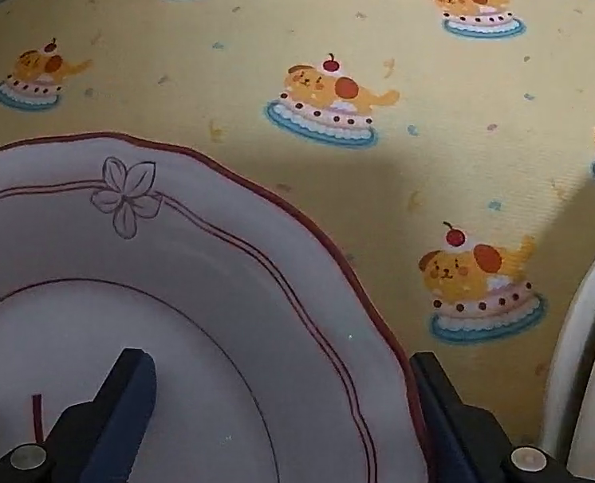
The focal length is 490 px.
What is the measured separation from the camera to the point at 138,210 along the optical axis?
0.116 metres

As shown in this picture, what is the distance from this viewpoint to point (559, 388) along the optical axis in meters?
0.089

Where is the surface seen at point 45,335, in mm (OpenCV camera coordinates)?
(-70, 26, 122)

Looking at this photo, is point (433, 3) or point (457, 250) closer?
point (457, 250)

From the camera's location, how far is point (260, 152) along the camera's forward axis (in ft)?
0.498

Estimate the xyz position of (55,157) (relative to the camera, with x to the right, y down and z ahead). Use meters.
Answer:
(-0.063, -0.022, 0.116)

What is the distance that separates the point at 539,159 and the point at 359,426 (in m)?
0.110

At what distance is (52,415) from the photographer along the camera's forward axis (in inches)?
4.57

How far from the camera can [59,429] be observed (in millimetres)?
82

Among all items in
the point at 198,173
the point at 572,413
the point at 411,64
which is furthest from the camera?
the point at 411,64

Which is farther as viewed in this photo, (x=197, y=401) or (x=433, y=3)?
(x=433, y=3)

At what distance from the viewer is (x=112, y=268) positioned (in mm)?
123

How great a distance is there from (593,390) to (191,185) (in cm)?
10.0

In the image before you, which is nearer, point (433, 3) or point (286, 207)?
point (286, 207)

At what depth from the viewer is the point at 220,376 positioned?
0.118 meters

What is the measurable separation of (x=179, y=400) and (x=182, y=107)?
9.6 centimetres

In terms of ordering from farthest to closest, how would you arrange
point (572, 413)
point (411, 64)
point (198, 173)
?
point (411, 64), point (198, 173), point (572, 413)

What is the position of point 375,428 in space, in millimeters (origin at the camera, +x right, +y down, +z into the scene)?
(16, 37, 93)

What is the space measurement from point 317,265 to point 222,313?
0.027m

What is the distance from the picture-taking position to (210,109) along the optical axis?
15.8 cm

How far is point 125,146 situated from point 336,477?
92 millimetres

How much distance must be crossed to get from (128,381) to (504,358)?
9.9cm

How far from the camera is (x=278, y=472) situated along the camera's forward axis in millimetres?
108
